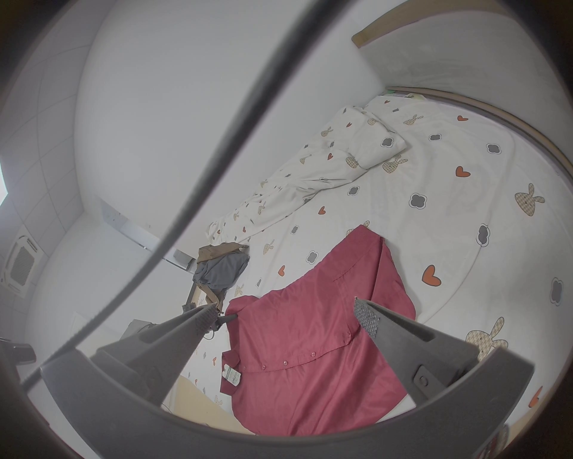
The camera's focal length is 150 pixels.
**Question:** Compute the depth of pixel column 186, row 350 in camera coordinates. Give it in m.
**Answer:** Approximately 0.053 meters.

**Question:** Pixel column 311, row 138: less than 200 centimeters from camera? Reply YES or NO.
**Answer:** YES.

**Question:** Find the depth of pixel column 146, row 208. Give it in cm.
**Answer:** Approximately 151.3 centimeters.

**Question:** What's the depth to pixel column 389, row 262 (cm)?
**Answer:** Approximately 28.8 centimeters.

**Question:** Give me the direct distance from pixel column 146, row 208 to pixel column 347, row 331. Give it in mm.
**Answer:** Approximately 2292 millimeters.

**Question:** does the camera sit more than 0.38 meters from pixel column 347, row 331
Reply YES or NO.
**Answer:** NO.

